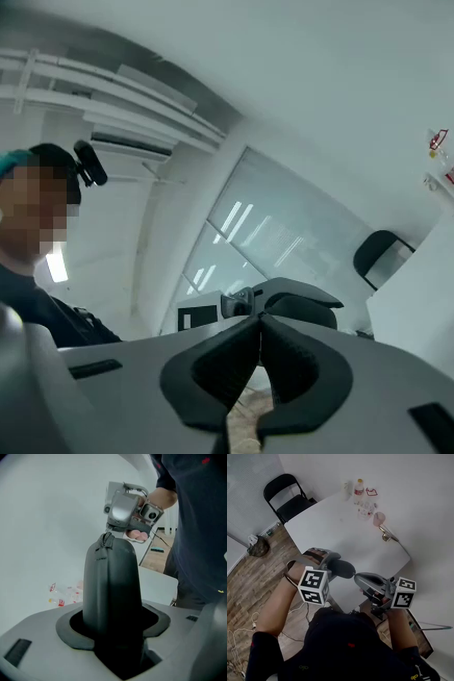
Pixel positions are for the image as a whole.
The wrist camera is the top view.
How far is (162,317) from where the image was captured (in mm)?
3256

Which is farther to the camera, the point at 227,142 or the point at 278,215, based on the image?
the point at 227,142

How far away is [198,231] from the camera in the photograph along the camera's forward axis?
7.638 feet

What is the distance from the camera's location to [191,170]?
237.5cm

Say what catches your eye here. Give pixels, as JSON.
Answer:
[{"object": "case", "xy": [298, 306]}]

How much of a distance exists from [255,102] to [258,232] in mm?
1275

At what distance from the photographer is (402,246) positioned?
82.5 cm

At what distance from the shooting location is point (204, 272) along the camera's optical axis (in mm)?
2343

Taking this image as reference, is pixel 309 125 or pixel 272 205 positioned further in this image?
pixel 272 205

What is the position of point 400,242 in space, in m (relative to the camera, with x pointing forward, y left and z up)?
(0.830, -1.448, -0.106)

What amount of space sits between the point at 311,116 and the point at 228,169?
4.355 ft

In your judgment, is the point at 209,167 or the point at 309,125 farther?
the point at 209,167

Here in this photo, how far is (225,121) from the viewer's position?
1959 mm

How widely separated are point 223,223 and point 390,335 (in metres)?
1.94

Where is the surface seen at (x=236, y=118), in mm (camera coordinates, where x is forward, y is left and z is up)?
(1845, -76, 1412)

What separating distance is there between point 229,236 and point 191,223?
723mm

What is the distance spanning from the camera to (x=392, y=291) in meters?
0.37

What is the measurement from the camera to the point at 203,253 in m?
2.33
